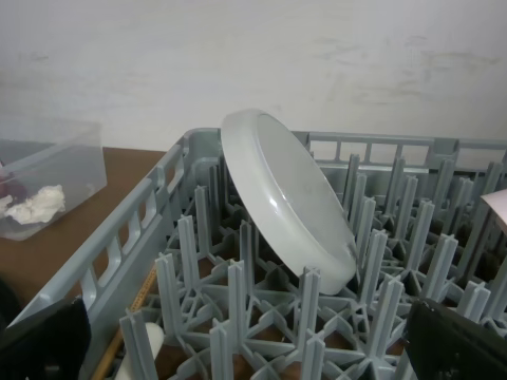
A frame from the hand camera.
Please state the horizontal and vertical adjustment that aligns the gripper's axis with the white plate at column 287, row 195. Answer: right by 1.1in, down by 1.3in
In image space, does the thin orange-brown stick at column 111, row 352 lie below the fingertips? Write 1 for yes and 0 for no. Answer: 1
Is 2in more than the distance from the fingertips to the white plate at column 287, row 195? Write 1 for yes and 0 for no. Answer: 0
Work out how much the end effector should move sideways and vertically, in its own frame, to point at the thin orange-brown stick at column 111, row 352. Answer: left by 4.2in, down by 5.9in
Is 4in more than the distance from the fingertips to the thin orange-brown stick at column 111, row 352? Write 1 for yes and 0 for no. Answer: 0
